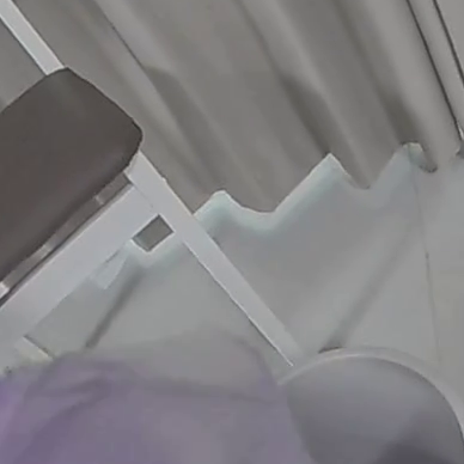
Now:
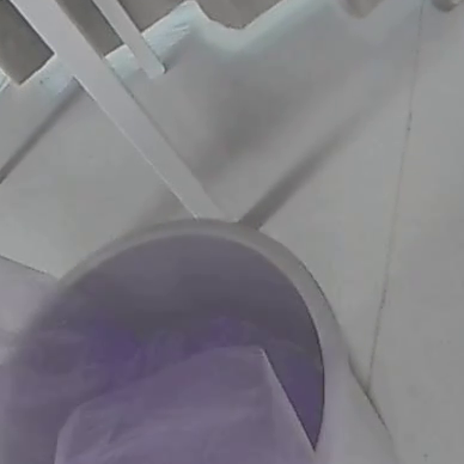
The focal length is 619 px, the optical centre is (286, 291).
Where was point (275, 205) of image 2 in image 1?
[344, 337]
